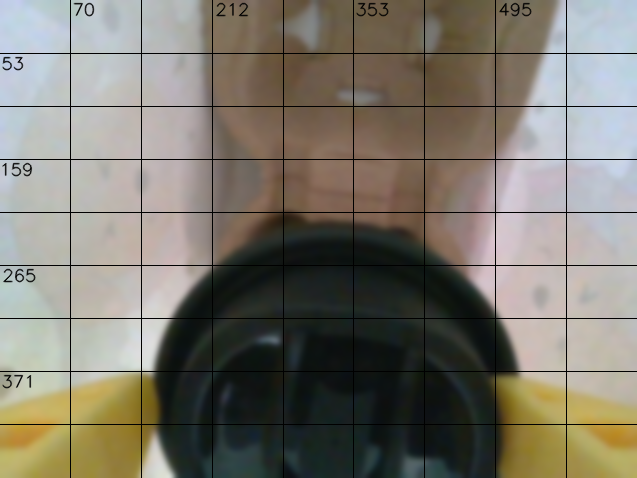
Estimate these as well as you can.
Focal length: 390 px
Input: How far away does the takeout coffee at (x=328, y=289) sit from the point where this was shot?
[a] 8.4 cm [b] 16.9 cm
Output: [a]
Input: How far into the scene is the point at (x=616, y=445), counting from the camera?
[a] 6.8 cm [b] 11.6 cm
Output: [a]
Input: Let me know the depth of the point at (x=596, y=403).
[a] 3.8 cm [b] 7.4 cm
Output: [b]
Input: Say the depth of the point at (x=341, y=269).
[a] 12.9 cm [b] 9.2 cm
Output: [b]
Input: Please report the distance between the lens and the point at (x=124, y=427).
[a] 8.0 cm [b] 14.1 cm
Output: [a]
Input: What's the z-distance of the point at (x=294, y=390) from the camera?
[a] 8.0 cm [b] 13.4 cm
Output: [a]
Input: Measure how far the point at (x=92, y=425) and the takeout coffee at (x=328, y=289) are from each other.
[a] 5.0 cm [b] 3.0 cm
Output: [a]
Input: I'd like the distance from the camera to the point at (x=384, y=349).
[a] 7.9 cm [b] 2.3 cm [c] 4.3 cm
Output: [a]
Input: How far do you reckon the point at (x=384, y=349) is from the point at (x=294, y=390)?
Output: 2.0 cm.
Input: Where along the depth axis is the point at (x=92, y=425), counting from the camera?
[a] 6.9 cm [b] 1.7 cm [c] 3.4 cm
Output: [a]
